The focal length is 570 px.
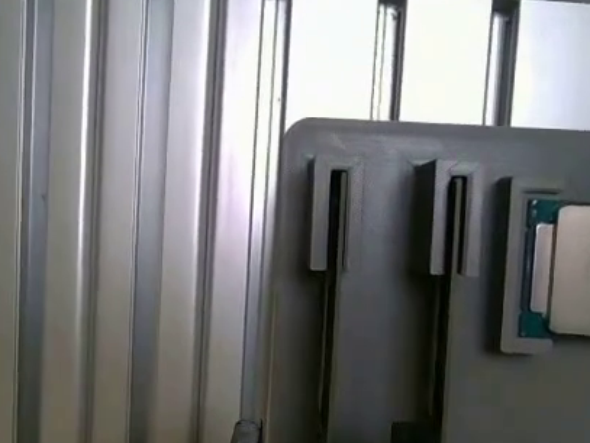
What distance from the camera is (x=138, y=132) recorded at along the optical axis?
0.20m

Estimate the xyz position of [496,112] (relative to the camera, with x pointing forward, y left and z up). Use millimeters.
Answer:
(208, -71, 38)

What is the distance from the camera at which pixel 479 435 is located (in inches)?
7.62

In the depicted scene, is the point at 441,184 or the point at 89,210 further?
the point at 89,210

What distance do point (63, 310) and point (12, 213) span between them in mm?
38

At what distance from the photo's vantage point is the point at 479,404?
0.19m

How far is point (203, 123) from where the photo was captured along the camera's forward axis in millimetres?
200

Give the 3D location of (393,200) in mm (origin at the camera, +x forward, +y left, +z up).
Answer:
(194, -33, 7)

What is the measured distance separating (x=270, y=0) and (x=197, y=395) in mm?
141

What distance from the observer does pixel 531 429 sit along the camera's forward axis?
195 mm

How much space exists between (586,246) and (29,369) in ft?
0.63

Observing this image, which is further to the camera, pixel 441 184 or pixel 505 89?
pixel 505 89

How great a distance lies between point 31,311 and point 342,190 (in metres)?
0.12

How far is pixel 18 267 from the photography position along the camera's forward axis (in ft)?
0.64

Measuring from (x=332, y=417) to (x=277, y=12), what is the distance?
14.1 centimetres

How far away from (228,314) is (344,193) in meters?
0.06

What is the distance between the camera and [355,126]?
0.20 meters

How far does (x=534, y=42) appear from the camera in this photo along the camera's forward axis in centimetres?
20.6

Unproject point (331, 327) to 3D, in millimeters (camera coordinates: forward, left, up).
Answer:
(191, -12, -36)

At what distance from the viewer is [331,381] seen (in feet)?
0.62

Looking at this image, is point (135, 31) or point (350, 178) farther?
point (135, 31)
